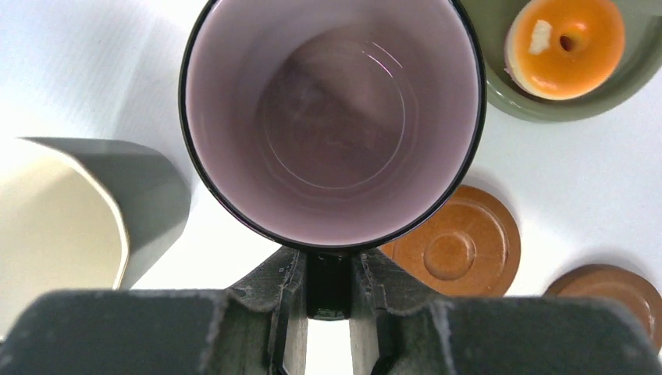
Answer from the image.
Depth comparison between pixel (240,83) and the saucer seen at (457,246): which is farther?

The saucer seen at (457,246).

Of pixel (533,105) and pixel (5,238), which lies nearer to the camera?

Pixel (5,238).

Guess how far pixel (594,283) is from the lens. No need to be exact. Say it as you would aloud.

Twenty-seven centimetres.

Of pixel (355,221) and pixel (118,133), which is a longer way from the camera?

Pixel (118,133).

How far does pixel (564,53) lie from the point of view of this shot? No need to be exact. Say it as you would aloud.

Twenty-two centimetres.

